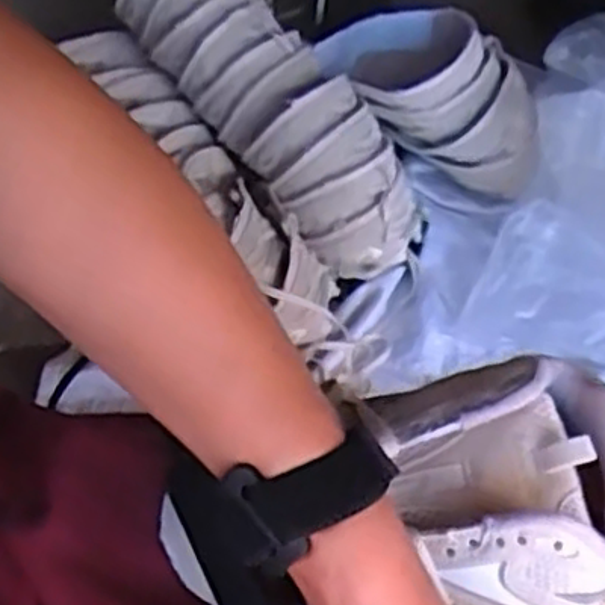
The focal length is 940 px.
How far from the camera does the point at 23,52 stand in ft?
1.04

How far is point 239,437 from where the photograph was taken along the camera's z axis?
0.31 m

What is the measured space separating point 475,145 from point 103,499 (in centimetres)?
69.9

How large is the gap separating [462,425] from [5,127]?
0.23 m

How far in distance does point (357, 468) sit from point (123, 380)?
88mm

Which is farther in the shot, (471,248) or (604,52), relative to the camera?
(471,248)

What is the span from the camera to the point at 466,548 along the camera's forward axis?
0.39 metres

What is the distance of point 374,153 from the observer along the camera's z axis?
0.94 m

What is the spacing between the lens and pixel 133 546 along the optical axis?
416mm

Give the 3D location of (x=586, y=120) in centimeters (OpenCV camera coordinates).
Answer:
(26.8, -17.2, 89.7)

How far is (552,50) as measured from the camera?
97.0cm

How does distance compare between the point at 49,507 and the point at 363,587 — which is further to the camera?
the point at 49,507

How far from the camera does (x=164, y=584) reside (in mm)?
413

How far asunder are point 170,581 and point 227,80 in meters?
0.67

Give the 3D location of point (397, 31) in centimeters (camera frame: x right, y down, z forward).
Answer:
(10.5, -30.0, 106.0)

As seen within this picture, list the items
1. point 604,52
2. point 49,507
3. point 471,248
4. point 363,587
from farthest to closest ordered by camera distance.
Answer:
1. point 471,248
2. point 604,52
3. point 49,507
4. point 363,587

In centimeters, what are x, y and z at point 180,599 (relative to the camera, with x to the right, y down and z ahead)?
(-5.4, 13.3, 41.2)

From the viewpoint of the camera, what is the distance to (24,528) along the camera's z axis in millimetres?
409

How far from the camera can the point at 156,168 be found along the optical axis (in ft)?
1.05

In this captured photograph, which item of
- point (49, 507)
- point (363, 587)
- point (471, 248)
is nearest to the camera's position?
point (363, 587)

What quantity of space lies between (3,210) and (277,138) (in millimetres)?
671

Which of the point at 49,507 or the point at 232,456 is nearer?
the point at 232,456

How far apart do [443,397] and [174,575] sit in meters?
0.15
